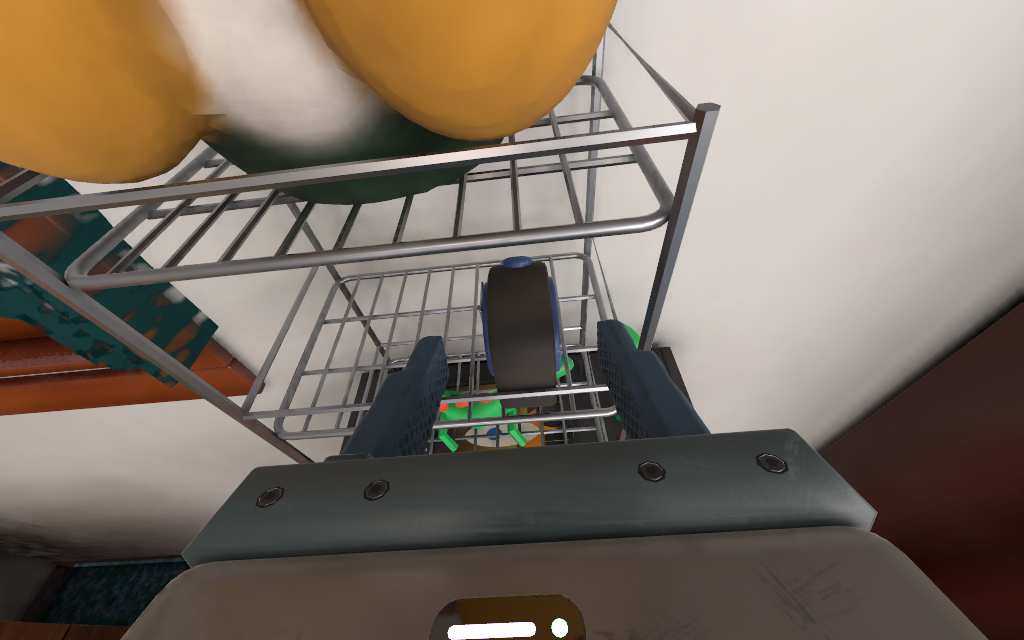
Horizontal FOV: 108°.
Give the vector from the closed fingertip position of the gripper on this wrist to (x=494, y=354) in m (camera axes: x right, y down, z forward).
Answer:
(-0.012, 0.004, 0.016)

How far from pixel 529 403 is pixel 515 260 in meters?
0.079

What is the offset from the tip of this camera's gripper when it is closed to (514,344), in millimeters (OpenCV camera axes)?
(-3, -1, 14)

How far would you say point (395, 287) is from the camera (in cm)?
38.0

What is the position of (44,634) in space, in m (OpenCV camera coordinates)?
(-1.154, 0.777, 0.916)

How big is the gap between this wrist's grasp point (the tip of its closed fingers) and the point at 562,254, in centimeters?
15.6

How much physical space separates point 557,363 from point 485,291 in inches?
2.07

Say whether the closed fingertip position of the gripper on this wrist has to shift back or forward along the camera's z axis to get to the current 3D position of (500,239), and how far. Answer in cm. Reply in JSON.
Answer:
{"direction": "back", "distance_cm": 4.7}

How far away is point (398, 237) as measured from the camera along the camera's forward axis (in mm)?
122

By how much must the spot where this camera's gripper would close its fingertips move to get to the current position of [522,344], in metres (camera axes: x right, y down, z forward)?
(0.001, -0.001, 0.014)

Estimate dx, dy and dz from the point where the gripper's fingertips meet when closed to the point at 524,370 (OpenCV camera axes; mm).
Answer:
(2, 13, 21)

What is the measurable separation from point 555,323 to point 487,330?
0.110 feet

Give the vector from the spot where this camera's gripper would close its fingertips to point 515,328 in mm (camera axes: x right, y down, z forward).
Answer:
(-2, -8, 13)

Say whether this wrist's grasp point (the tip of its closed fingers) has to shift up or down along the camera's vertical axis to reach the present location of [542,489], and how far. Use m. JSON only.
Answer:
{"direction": "down", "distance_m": 0.017}

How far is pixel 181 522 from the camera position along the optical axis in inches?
39.61

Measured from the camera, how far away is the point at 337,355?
1.522 feet

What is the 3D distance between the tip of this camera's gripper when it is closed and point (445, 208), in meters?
0.194

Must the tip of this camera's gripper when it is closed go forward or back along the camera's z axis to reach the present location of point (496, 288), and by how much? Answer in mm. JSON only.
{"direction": "forward", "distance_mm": 22}

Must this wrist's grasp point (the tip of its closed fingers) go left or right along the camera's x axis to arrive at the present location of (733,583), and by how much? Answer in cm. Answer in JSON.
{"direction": "right", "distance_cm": 2.5}

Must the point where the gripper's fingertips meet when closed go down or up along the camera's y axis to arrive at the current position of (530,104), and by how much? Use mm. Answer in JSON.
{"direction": "up", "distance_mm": 60}
